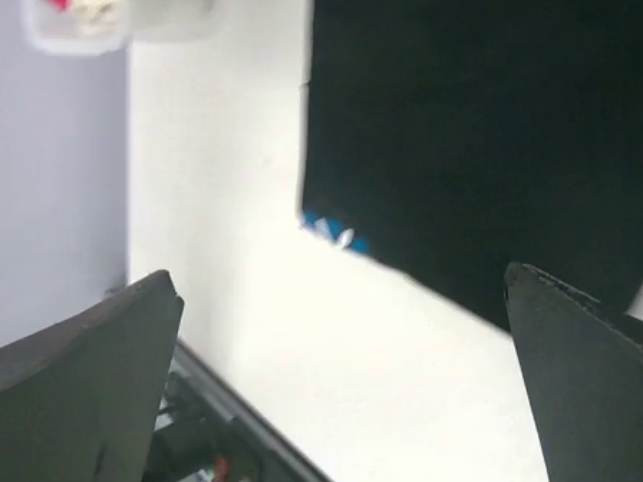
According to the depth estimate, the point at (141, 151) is 70.6 cm from the camera.
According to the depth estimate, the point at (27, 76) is 69.1 cm from the camera.
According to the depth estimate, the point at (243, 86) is 52.3 cm from the camera.
